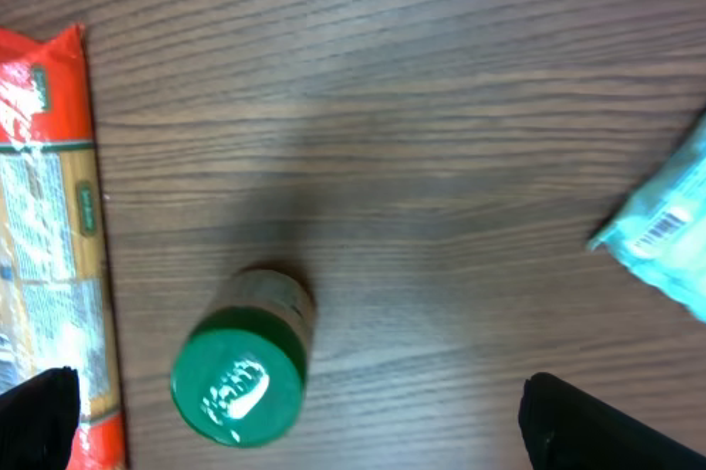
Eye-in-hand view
Question: Measured only along the gripper's pointing direction, how far away from the fingertips is the green lid?
[1] 0.089 meters [2] 0.162 meters [3] 0.049 meters [4] 0.294 meters
Answer: 1

Question: Checking alignment with the green lid: does the arm go left or right?
[1] left [2] right
Answer: 1

